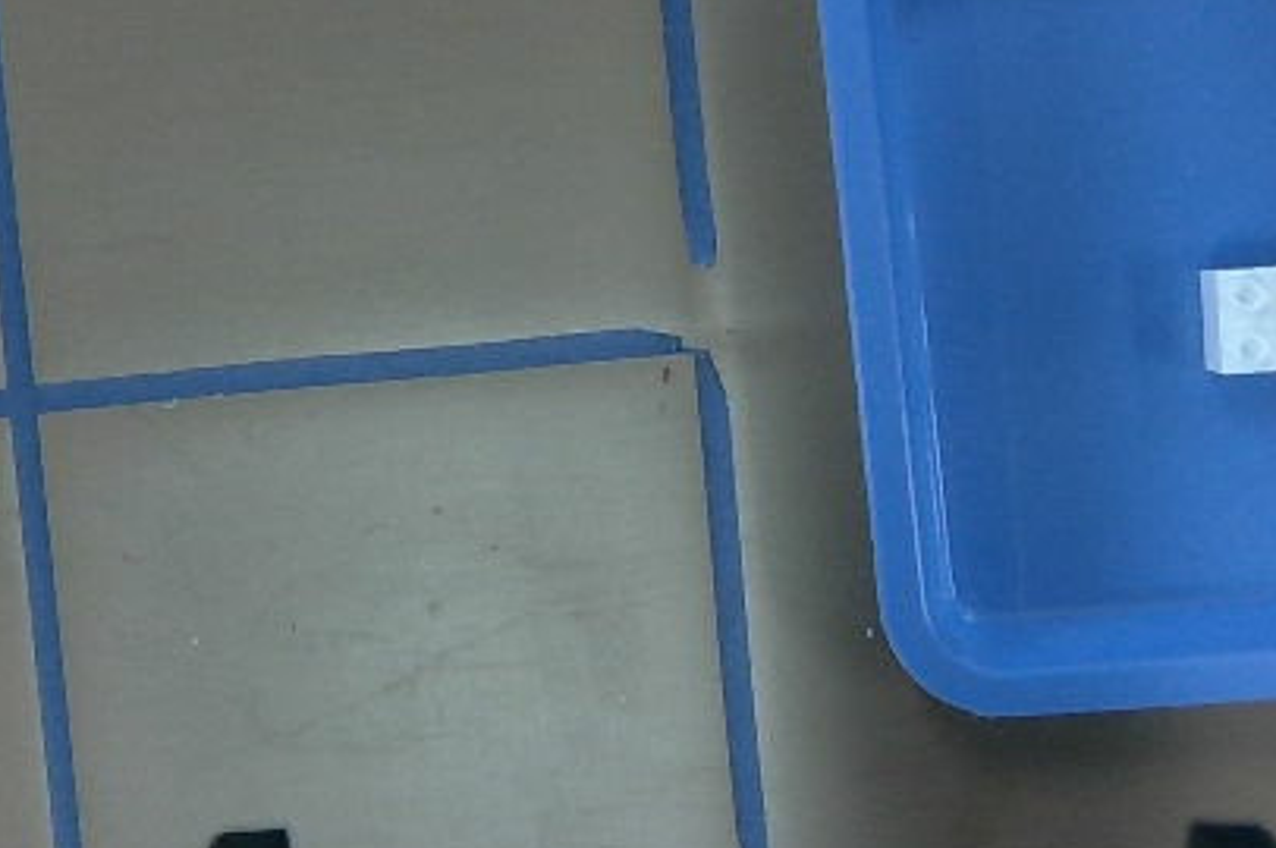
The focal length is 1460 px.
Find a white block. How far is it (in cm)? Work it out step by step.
Location: (1265, 312)
Edge pixels: (1262, 267), (1269, 370)
Size in the image = √((1269 − 1262)² + (370 − 267)²) = 103 px
Physical size ≈ 3.1 cm
Depth = focal length × physical size / size in the image = 1460 × 3.1 / 103 = 43.9 cm
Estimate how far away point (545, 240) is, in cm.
48.3
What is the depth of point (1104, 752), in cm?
46.8
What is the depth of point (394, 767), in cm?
49.5
